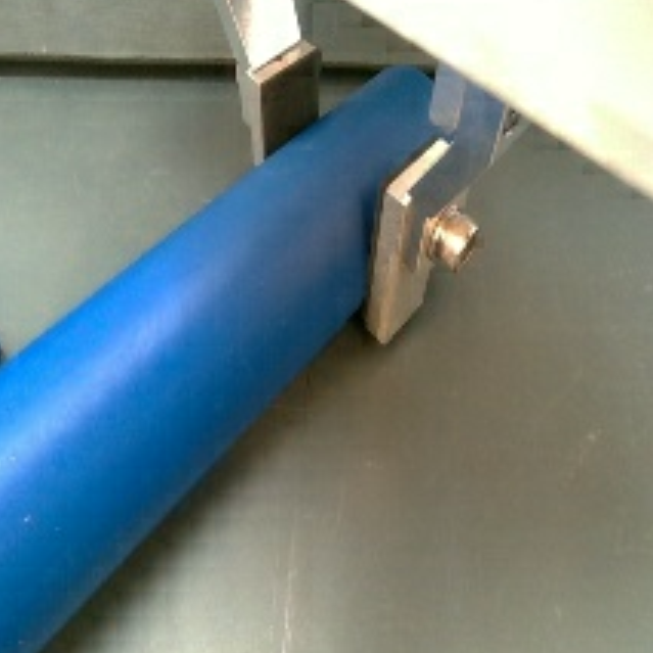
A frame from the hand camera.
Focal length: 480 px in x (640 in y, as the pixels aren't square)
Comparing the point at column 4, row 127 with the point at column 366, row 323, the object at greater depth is the point at column 4, row 127.
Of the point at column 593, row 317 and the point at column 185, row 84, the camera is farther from the point at column 185, row 84.
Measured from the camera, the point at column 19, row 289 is 0.15 meters away.
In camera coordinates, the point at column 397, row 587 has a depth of 0.11 meters.
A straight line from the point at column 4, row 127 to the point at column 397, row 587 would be 0.21 meters long.
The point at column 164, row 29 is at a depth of 0.22 meters.
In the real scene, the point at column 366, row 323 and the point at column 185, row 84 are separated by 0.14 meters, point to point.
